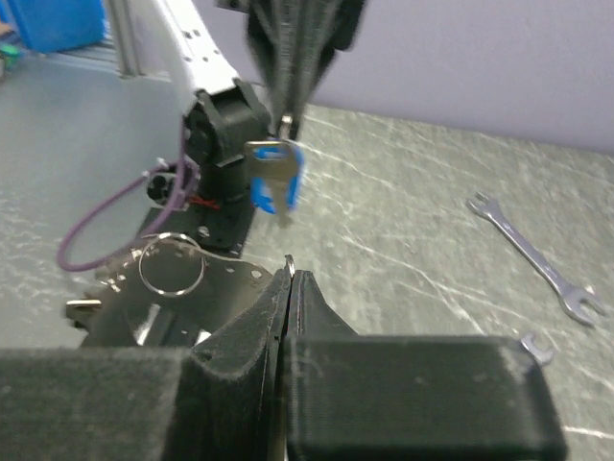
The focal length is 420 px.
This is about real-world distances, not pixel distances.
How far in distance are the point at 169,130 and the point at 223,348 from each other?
628 mm

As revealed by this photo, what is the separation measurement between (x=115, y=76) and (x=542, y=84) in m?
0.74

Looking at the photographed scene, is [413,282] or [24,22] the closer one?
[413,282]

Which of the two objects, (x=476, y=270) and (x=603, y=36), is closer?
(x=476, y=270)

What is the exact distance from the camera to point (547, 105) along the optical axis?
0.71m

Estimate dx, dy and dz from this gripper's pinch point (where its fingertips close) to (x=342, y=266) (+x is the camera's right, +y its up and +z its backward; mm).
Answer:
(46, -25, -351)

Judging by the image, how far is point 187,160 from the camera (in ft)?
1.72

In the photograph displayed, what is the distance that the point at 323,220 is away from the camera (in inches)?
21.68

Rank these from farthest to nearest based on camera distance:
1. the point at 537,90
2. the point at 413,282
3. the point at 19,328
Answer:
the point at 537,90, the point at 413,282, the point at 19,328

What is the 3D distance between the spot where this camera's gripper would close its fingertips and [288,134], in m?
0.07

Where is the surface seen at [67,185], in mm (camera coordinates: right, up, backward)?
(-313, 58, -544)

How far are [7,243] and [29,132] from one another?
22.4 cm

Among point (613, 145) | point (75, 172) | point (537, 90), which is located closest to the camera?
point (75, 172)

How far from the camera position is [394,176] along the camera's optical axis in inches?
24.69

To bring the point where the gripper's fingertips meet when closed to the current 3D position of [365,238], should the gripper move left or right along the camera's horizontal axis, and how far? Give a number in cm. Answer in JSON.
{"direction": "right", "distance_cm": 7.9}

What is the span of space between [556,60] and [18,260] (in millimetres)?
805

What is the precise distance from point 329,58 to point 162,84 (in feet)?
1.96

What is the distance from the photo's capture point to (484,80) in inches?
27.37

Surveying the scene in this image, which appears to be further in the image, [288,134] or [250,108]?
[250,108]

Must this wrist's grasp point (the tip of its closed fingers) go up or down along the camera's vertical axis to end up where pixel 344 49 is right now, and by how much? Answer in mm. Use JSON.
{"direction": "up", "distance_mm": 120}

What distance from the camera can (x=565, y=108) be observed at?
710mm

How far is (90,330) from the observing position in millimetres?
407

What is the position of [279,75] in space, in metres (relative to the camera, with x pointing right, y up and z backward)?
(-0.012, 0.067, -0.178)

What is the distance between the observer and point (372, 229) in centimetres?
54.8

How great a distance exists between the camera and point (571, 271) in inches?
20.92

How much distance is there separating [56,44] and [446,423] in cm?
95.1

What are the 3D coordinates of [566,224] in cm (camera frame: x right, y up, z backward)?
(37.3, 0.9, -59.1)
